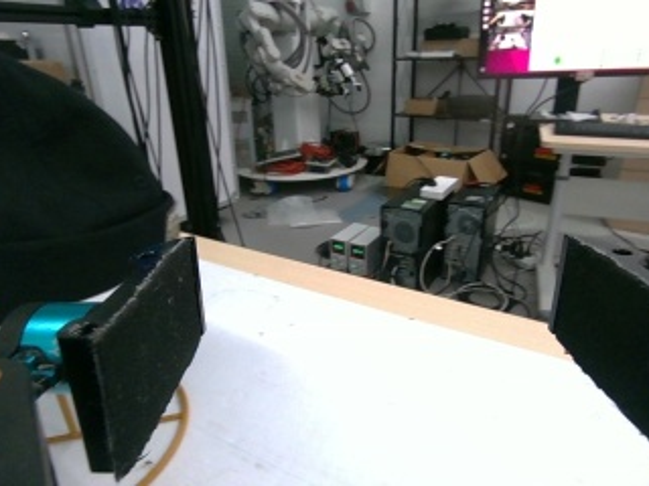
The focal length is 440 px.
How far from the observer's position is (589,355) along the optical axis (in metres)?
0.092

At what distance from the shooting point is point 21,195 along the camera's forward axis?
20.2 centimetres

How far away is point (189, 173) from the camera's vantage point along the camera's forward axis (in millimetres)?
1454

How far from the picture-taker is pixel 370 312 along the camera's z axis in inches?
18.11

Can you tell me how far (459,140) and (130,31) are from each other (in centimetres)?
250.1

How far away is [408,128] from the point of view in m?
3.396

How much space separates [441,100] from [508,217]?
1.041m

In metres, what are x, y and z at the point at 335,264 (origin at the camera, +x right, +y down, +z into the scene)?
(0.049, 0.092, 1.916)

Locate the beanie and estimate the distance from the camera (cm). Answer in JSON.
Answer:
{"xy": [13, 183], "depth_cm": 20.3}

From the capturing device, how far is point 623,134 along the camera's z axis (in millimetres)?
1236

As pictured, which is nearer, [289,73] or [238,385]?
[238,385]

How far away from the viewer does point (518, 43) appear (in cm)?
147.5

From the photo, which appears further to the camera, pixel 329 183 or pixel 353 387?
pixel 329 183

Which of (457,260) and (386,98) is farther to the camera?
(386,98)

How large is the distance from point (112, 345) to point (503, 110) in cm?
322.7

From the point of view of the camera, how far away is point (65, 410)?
34.1cm

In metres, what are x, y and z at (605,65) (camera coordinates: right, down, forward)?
(0.905, -0.572, 1.395)

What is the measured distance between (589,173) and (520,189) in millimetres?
426
